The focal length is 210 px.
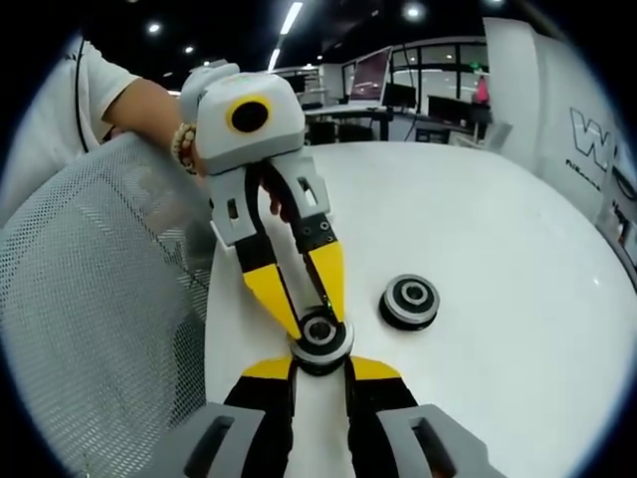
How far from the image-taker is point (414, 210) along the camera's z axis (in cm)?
25.8

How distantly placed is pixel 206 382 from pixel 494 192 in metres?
0.54

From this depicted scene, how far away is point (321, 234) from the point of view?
0.13 meters

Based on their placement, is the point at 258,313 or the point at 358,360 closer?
the point at 358,360

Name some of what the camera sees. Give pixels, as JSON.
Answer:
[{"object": "mesh chair", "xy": [91, 300]}]

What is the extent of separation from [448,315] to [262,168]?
0.604 feet

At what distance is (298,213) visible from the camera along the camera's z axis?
132 millimetres

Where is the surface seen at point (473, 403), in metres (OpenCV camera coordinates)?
(0.100, 0.099, 0.085)

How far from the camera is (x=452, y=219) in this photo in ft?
0.79

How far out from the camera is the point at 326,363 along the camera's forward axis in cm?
11.1

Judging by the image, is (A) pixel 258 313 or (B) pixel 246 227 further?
(A) pixel 258 313

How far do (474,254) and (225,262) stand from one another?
268mm

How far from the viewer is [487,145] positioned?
1.39 m

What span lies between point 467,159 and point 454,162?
0.396ft

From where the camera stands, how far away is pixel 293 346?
119 mm

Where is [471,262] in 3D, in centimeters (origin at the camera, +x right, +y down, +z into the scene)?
(15.7, 0.8, 18.1)

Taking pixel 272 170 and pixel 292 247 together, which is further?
pixel 292 247

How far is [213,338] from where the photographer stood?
13.8 cm
